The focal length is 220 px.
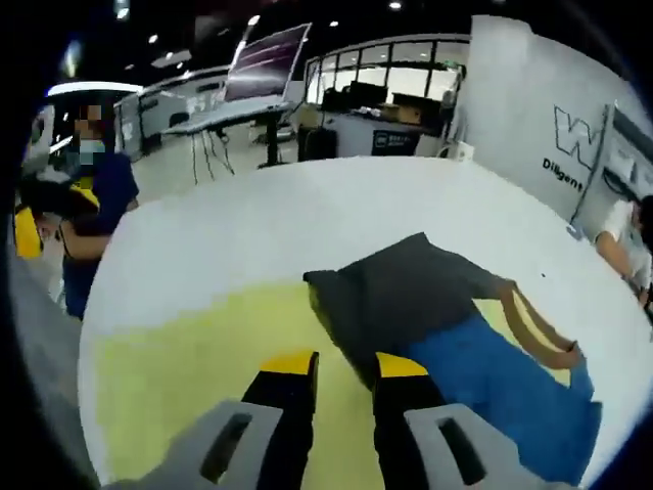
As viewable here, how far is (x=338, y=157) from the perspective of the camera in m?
2.264

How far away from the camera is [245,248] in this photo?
225 millimetres

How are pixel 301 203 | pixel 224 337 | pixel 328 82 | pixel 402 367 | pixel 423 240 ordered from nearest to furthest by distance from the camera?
pixel 402 367
pixel 224 337
pixel 423 240
pixel 301 203
pixel 328 82

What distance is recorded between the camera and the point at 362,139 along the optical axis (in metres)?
1.911

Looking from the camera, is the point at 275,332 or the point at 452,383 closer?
the point at 452,383

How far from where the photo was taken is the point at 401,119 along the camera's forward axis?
1760mm

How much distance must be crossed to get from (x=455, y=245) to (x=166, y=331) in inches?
13.03

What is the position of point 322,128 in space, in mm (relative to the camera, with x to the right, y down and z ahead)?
(-61, -1348, 2234)

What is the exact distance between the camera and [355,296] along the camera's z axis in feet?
0.536

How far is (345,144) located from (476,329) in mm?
2270

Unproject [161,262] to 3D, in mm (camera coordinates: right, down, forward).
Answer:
(-196, 18, 201)

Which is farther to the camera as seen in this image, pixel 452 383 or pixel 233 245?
pixel 233 245

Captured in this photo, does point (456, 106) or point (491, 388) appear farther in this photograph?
point (456, 106)

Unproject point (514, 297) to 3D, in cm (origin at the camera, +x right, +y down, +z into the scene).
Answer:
(19.8, 5.3, 15.8)

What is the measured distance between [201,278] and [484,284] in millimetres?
289

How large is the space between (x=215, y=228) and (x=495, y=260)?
1.216ft

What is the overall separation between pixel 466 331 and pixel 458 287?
0.166ft

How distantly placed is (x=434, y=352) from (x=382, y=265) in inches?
3.69

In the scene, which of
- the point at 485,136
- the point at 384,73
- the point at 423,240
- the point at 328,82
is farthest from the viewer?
the point at 328,82

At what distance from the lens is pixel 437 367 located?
4.52 inches

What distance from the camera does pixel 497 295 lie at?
6.49 inches

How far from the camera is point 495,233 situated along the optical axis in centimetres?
27.5

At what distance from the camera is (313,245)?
23.2 centimetres
